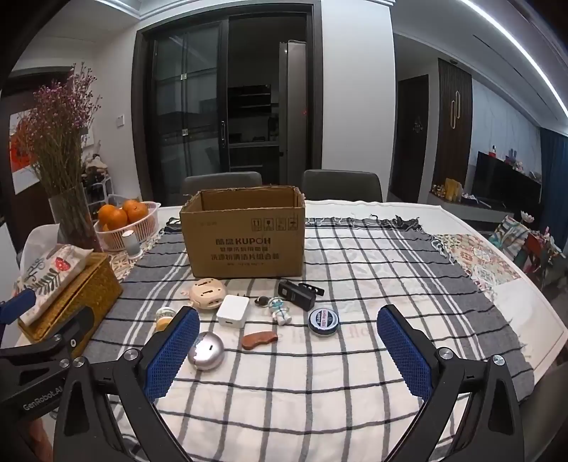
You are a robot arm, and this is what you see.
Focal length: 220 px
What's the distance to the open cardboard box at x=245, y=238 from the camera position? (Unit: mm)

388 millimeters

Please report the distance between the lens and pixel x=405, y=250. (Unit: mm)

537 millimeters

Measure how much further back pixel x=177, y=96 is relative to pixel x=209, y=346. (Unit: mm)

1061 millimeters

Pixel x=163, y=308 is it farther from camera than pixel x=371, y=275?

No

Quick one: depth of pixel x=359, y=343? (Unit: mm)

303 millimeters

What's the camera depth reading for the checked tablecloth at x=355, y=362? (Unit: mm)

274 millimeters

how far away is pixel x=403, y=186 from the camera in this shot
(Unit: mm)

3239 millimeters

